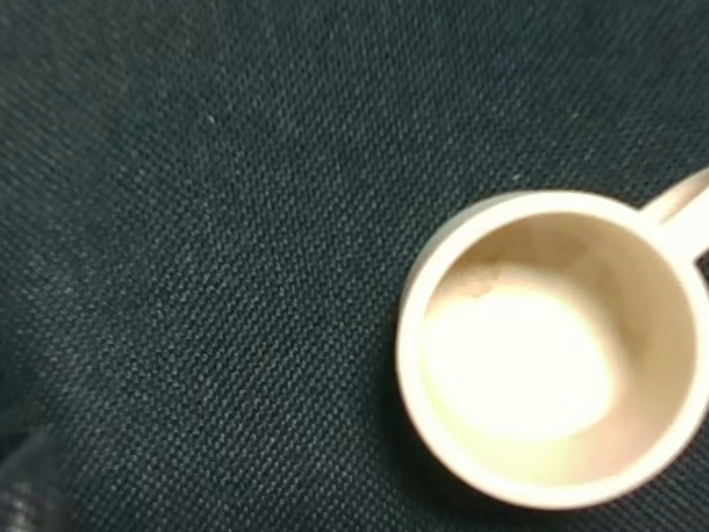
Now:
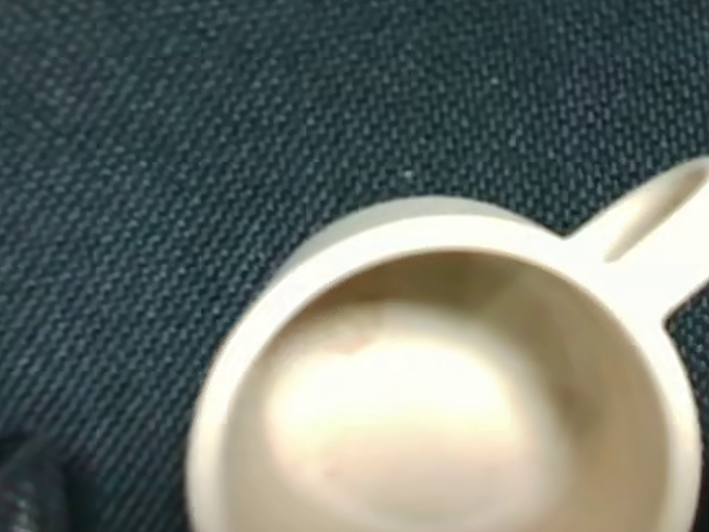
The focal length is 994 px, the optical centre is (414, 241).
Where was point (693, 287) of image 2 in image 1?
[707, 240]
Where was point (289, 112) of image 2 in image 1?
[435, 134]
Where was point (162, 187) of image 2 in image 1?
[349, 183]
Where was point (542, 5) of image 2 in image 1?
[608, 65]
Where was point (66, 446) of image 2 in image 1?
[280, 357]
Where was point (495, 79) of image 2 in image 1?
[575, 114]
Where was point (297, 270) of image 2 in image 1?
[466, 222]
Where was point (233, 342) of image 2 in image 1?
[426, 265]
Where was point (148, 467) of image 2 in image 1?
[334, 374]
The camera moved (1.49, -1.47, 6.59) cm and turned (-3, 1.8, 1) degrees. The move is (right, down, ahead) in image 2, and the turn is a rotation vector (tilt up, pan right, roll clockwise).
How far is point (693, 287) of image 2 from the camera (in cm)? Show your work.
In image 1: (707, 240)
Lens distortion: small
Without the rotation = (707, 240) rotated by (3, -1.8, -1) degrees = (673, 183)
Parallax in y = 183 - 287 = -104 px
Pixels from centre = 183 - 241 = -58 px
Depth = (focal length · move down - pixels from centre · move ahead) / parallax = (994 · (-1.47) - (-58) · 6.59) / (-104) = (-1461.18 - (-382.22)) / (-104) = -1078.96 / (-104) = 10.4 cm
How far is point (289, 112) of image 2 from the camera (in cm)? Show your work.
In image 1: (435, 134)
Lens distortion: small
Without the rotation = (435, 134) rotated by (3, -1.8, -1) degrees = (401, 81)
Parallax in x = 401 - 289 = 112 px
Pixels from centre = 401 - 414 = -13 px
Depth = (focal length · move right - pixels from centre · move ahead) / parallax = (994 · 1.49 - (-13) · 6.59) / 112 = (1481.06 - (-85.67)) / 112 = 1566.73 / 112 = 14.0 cm
